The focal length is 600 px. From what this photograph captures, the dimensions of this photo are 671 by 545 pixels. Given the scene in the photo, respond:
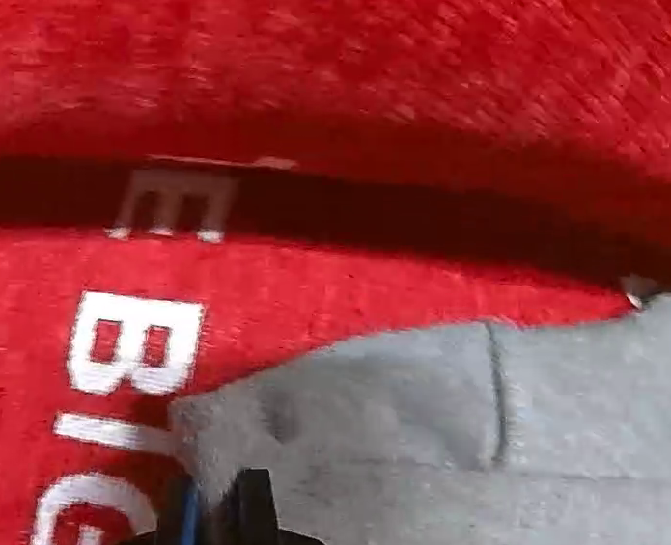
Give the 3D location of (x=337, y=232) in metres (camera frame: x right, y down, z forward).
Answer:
(0.001, -0.012, 0.175)

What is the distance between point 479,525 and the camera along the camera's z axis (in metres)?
0.138

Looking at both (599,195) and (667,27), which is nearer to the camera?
(667,27)

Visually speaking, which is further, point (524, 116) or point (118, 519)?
point (118, 519)

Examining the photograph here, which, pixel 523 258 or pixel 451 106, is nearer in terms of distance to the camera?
pixel 451 106

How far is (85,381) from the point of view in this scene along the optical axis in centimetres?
14.2

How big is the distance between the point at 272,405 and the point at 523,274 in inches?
3.82

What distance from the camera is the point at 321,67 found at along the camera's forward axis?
0.304 feet

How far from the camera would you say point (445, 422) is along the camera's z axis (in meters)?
0.146

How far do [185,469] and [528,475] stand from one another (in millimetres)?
90

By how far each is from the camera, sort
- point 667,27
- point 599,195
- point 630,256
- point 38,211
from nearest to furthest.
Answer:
1. point 667,27
2. point 599,195
3. point 38,211
4. point 630,256

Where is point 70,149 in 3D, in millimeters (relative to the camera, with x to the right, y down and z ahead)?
(-53, -26, 112)

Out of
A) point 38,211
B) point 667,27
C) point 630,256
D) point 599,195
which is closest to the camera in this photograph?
point 667,27

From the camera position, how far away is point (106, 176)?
170 mm

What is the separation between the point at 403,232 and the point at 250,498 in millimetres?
98

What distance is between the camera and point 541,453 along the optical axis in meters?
0.152

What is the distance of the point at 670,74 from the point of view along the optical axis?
91mm

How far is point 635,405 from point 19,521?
0.186 metres

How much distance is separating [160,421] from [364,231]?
0.265ft

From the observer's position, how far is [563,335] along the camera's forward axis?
0.579ft

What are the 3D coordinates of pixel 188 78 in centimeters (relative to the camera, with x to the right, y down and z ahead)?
(-2.3, -3.3, 9.3)

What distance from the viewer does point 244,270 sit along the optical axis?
0.535ft

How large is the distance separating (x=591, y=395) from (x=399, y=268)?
7.1cm
